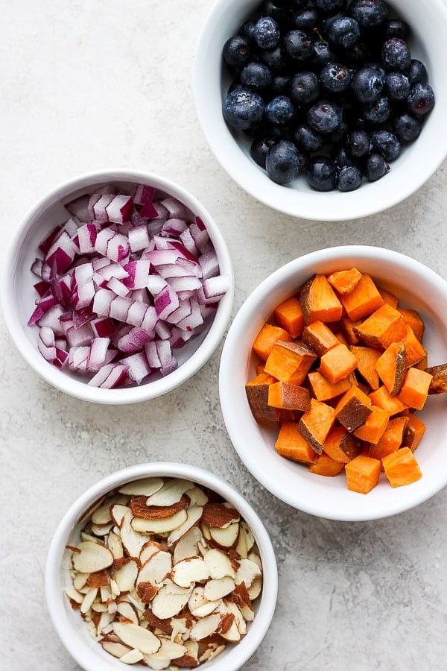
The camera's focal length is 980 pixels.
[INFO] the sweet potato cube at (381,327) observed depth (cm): 35.8
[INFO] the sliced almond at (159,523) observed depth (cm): 38.7
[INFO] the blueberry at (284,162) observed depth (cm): 36.7
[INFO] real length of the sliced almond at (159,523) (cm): 2.1
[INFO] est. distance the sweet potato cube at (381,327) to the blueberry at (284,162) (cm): 7.2
